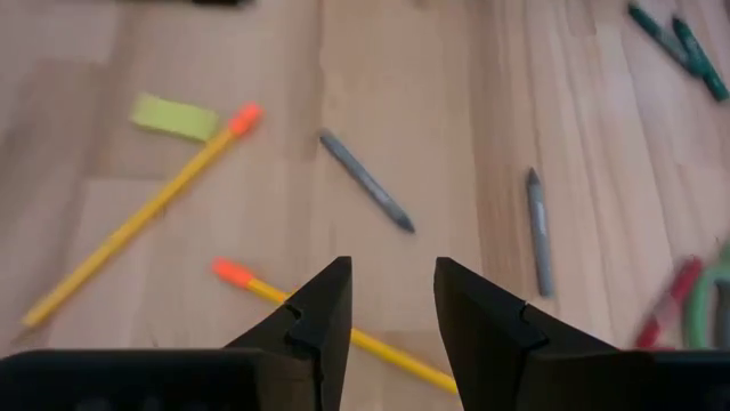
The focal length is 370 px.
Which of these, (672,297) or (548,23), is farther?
(548,23)

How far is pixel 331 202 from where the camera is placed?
0.23 meters

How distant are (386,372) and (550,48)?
27.8 cm

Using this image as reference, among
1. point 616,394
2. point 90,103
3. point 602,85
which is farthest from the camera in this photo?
point 602,85

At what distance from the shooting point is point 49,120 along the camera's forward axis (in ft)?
0.74

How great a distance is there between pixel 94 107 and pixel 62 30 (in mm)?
63

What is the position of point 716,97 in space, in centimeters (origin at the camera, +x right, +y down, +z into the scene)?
(29.6, -9.3, 30.7)

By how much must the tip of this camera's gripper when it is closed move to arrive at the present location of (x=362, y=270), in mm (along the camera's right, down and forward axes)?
(-11, 19, 117)

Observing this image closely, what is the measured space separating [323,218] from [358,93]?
95 millimetres

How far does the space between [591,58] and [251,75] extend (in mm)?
271

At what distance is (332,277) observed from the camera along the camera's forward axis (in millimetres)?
88

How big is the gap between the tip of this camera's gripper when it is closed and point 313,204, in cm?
13.3

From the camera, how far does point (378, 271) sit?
0.746ft

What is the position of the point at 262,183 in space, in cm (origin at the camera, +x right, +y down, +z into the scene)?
(-6.2, -1.6, 23.3)

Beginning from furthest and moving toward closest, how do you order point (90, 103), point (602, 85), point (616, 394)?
1. point (602, 85)
2. point (90, 103)
3. point (616, 394)

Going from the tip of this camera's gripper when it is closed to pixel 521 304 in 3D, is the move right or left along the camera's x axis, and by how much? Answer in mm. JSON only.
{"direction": "right", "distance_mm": 23}

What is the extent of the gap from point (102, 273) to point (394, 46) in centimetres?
24.2

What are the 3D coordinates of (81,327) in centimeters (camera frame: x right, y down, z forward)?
(-15.0, 6.3, 19.6)

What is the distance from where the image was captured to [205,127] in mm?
232

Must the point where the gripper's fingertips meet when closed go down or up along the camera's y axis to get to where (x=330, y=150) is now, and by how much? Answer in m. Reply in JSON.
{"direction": "up", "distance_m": 0.057}

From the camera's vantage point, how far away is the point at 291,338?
61 millimetres

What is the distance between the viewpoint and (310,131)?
247mm

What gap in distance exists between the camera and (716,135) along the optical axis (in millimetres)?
298

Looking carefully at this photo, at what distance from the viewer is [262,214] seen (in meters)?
0.23

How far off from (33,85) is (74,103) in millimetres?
28

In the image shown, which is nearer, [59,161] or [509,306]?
[509,306]

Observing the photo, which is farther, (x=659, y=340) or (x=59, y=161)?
(x=659, y=340)
